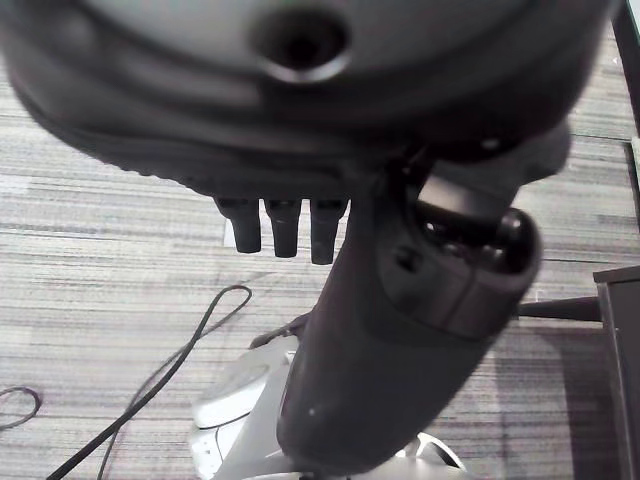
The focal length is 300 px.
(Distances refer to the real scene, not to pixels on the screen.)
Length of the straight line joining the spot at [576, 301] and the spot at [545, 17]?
70.4 cm

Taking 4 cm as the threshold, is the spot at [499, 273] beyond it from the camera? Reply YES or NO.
YES

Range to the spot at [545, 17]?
4.4 cm

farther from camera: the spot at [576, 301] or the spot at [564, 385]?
The spot at [564, 385]

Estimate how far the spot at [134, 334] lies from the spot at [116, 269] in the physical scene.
15.0 cm

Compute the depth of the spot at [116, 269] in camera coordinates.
67.0 cm

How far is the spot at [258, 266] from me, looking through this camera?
69.8 cm

